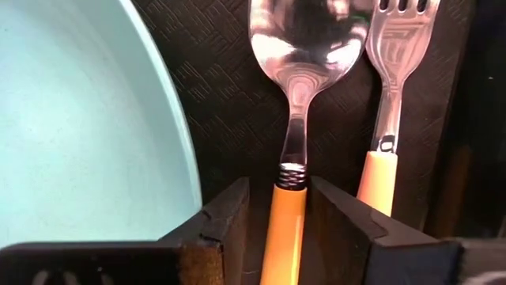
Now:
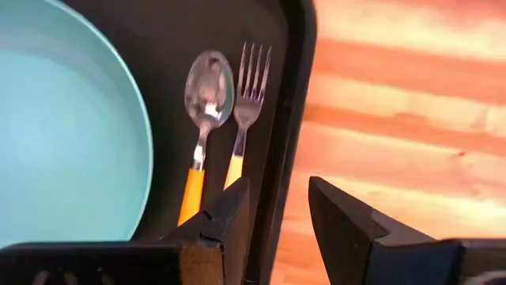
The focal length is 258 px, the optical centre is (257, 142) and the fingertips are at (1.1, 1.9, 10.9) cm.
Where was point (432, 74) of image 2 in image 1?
out of view
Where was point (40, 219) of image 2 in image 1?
out of view
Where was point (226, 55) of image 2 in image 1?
out of view
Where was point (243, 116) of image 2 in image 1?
[391, 58]
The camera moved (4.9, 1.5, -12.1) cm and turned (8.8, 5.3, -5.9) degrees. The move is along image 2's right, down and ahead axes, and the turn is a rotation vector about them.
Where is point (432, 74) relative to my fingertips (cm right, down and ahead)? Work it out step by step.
In image 1: out of view, so can't triangulate
Depth by eye ≈ 22.0 cm
Right of the camera ≈ 15.1 cm
Down from the camera ≈ -5.9 cm
From the fingertips = (right, down, depth) - fingertips = (15.1, -5.9, 22.0) - (1.1, 1.9, 10.9) = (14.0, -7.8, 11.1) cm
If I closed now, would that point be between the fingertips? no
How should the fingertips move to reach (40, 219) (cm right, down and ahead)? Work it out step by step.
In image 1: out of view, so can't triangulate
Depth by eye ≈ 23.3 cm
Right of the camera ≈ -19.9 cm
Down from the camera ≈ 7.1 cm
From the fingertips = (right, down, depth) - fingertips = (-19.9, 7.1, 23.3) - (1.1, 1.9, 10.9) = (-21.0, 5.2, 12.4) cm
If I closed now, would that point be between the fingertips? no
